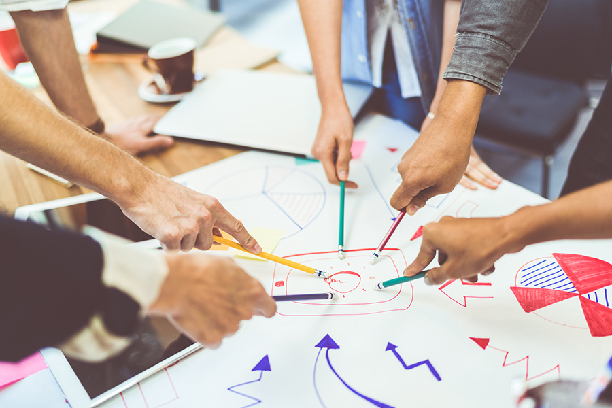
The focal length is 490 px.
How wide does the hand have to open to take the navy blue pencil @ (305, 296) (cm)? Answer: about 0.7 centimeters
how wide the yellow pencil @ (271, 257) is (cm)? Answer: about 0.7 centimeters
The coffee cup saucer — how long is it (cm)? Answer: about 14.3 centimeters
